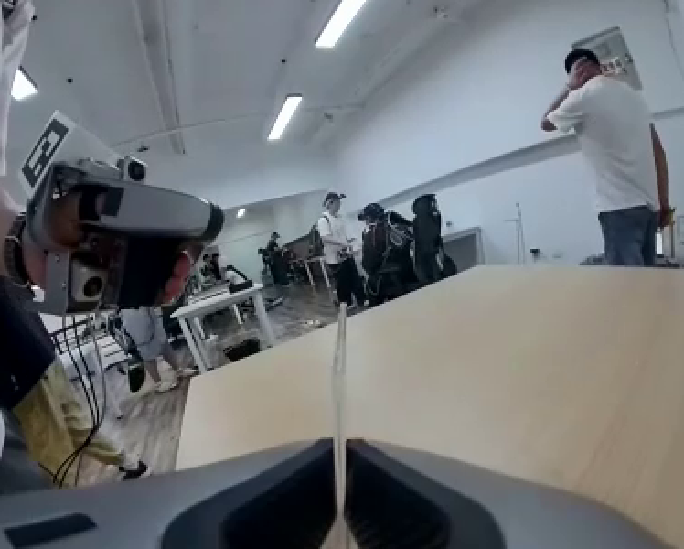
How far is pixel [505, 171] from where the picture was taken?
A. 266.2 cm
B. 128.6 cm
A
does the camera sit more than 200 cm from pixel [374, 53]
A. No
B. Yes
B
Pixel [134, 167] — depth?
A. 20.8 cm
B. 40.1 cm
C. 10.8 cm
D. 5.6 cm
A
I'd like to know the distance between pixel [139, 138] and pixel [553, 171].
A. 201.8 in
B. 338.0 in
A
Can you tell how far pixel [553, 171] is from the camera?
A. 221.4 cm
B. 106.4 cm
A
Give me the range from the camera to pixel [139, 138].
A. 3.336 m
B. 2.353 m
A
